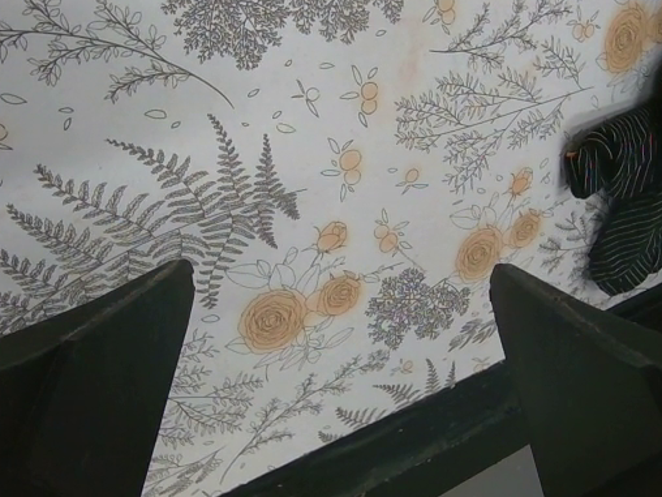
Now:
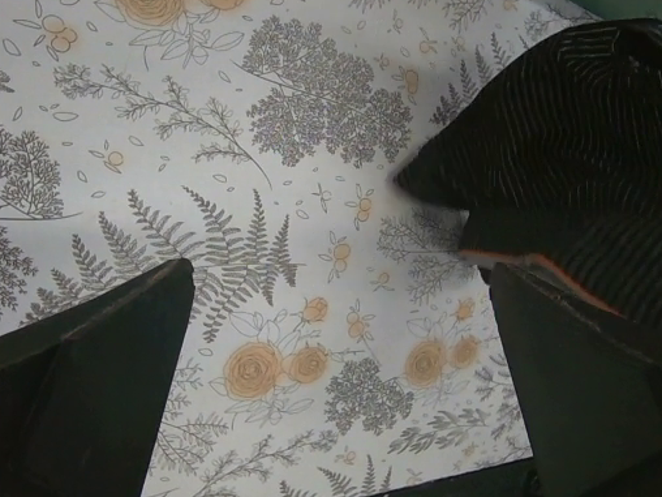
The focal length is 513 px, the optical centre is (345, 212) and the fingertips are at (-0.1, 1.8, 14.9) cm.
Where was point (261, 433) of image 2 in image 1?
[301, 375]
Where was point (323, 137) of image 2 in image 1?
[288, 12]
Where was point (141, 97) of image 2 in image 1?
out of view
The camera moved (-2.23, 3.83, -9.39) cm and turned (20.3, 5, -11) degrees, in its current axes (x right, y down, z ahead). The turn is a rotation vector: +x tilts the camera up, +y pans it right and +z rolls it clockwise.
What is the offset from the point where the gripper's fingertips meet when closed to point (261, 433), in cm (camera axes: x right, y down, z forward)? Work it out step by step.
Same point in image 1: (301, 375)
Lens distortion: small
Corrected for the turn = (301, 375) rotated by (-20.3, -5, 11) degrees = (184, 595)
Disparity in y = 595 - 433 = 162 px
Pixels from centre = 595 - 212 = 383 px
Depth = (focal length × move down - pixels from centre × move ahead) / disparity = (513 × 3.83 - 383 × (-9.39)) / 162 = (1964.79 - (-3596.37)) / 162 = 5561.16 / 162 = 34.3 cm
Right of the camera = (x - centre x) × depth / focal length = (261 - 345) × 34.3 / 513 = -5.6 cm
Down from the camera = (y - centre y) × depth / focal length = (433 - 212) × 34.3 / 513 = 14.8 cm
From the fingertips = (right, down, depth) - fingertips = (-5.6, 14.8, 34.3) - (-0.1, 1.8, 14.9) = (-5.5, 13.0, 19.4) cm
Would closing now pinch that exact spot? no
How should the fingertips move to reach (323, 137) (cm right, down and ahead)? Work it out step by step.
Same point in image 1: (288, 12)
Lens distortion: small
Corrected for the turn = (288, 12) rotated by (-20.3, -5, 11) degrees = (268, 190)
Disparity in x = 268 - 323 = -55 px
Pixels from centre = 268 - 345 = -77 px
Depth = (focal length × move right - pixels from centre × move ahead) / disparity = (513 × (-2.23) - (-77) × (-9.39)) / (-55) = (-1143.99 - 723.03) / (-55) = -1867.02 / (-55) = 33.9 cm
Right of the camera = (x - centre x) × depth / focal length = (323 - 345) × 33.9 / 513 = -1.5 cm
Down from the camera = (y - centre y) × depth / focal length = (137 - 212) × 33.9 / 513 = -5.0 cm
From the fingertips = (right, down, depth) - fingertips = (-1.5, -5.0, 33.9) - (-0.1, 1.8, 14.9) = (-1.4, -6.8, 19.0) cm
Would closing now pinch that exact spot? no
